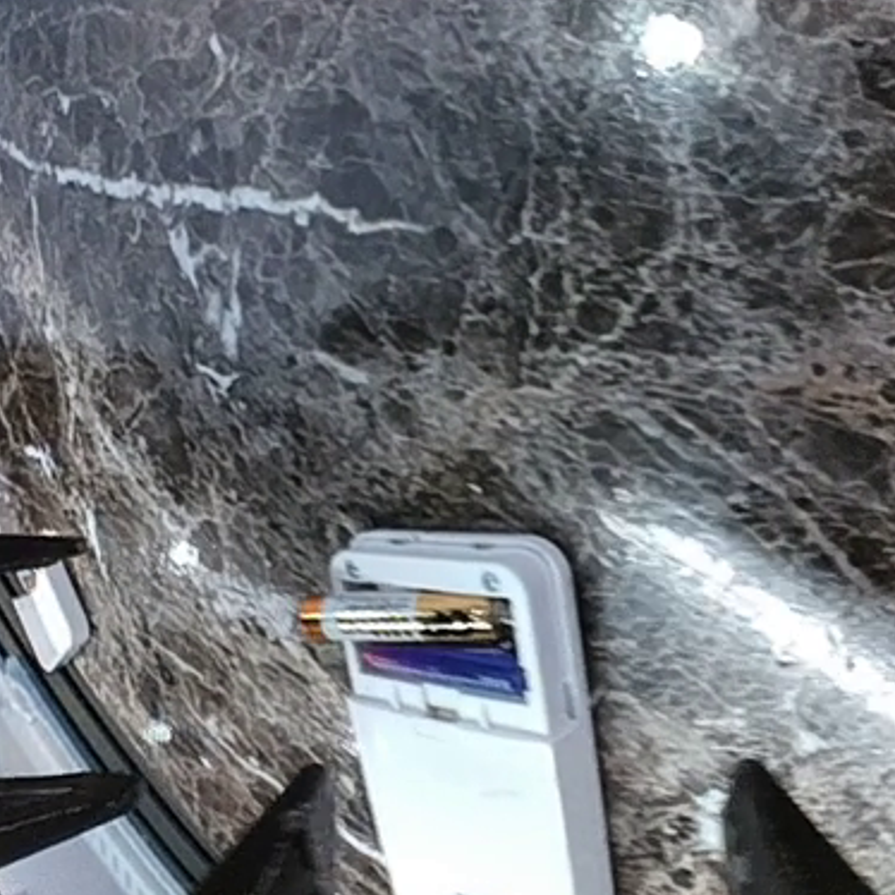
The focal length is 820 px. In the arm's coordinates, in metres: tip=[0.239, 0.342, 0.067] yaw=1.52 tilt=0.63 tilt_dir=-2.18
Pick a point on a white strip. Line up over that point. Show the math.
White strip: at (245, 199)
Spot straight below the gripper: (692, 648)
Error right in the image ~ -0.114 m
Error up in the image ~ 0.085 m
Image right, in the arm's axes = (cos(yaw), sin(yaw)) = (cos(1.52), sin(1.52)) = (0.051, 0.999)
Image up, in the arm's axes = (-sin(yaw), cos(yaw)) = (-0.999, 0.051)
Move = error right * image right + error up * image up = -0.114 * (0.051, 0.999) + 0.085 * (-0.999, 0.051) = (-0.091, -0.110) m
Goal = tip + move = (0.239, 0.342) + (-0.091, -0.110) = (0.148, 0.232) m
Distance to move = sqrt((-0.091)**2 + (-0.110)**2) = 0.143 m
Lined up before the move (within 0.02 m)? 0.143 >= 0.02, so no
